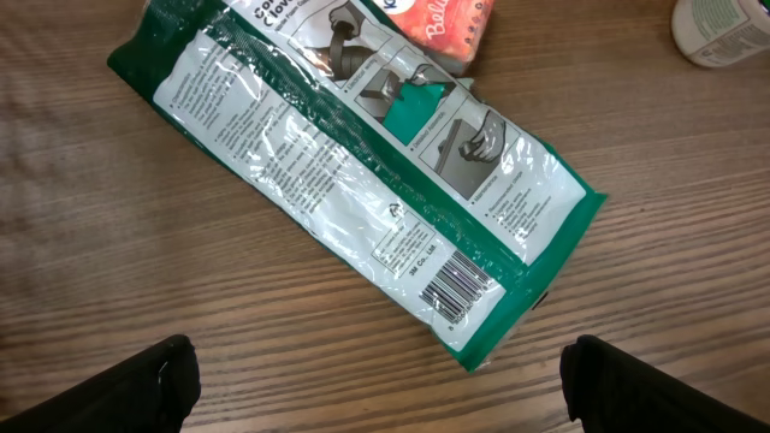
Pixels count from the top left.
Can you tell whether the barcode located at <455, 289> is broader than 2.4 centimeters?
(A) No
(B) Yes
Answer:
(B) Yes
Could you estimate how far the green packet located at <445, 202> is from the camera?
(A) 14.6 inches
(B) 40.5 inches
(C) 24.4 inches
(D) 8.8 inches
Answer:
(D) 8.8 inches
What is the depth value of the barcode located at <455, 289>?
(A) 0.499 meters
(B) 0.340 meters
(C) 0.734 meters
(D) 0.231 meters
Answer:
(D) 0.231 meters
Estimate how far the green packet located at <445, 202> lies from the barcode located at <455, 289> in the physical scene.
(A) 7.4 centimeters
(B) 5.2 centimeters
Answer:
(B) 5.2 centimeters
